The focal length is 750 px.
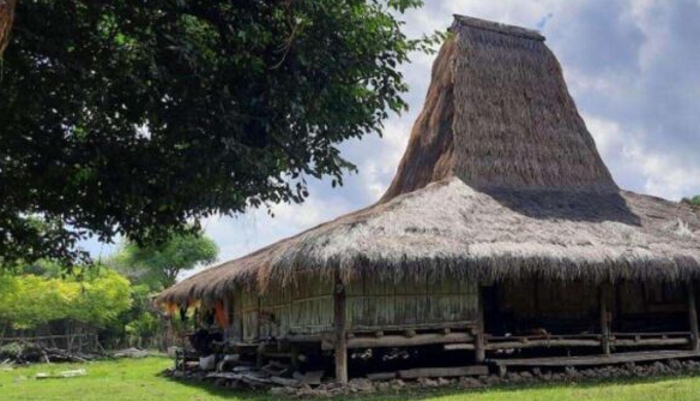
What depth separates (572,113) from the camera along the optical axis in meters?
20.1

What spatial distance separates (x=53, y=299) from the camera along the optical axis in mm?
35046

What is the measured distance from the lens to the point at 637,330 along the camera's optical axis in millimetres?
17188

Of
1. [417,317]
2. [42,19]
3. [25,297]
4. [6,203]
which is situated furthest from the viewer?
[25,297]

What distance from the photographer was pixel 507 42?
2030cm

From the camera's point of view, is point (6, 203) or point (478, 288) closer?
point (6, 203)

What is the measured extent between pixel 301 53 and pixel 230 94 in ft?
2.22

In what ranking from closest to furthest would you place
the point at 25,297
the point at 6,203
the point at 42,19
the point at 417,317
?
the point at 42,19 → the point at 6,203 → the point at 417,317 → the point at 25,297

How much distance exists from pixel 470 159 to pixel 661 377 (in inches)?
244

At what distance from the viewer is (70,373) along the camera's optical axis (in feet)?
73.9

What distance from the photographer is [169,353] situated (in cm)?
3385

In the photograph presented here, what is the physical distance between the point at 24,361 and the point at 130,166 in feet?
89.2

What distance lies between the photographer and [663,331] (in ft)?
57.1

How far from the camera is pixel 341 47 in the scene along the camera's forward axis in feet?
21.7

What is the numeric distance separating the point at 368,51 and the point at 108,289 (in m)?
32.2

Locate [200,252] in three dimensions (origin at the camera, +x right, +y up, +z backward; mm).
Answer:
(-9049, -3162, -46037)

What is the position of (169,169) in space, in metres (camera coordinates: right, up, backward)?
(-1.55, 0.26, -6.52)

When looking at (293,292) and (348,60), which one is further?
(293,292)

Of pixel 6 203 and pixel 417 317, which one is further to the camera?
pixel 417 317

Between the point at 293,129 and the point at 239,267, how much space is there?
34.6 feet

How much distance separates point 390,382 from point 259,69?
792 cm

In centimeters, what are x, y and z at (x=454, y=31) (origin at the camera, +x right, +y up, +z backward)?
(271, 436, -1945)

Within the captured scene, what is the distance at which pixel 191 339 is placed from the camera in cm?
2202
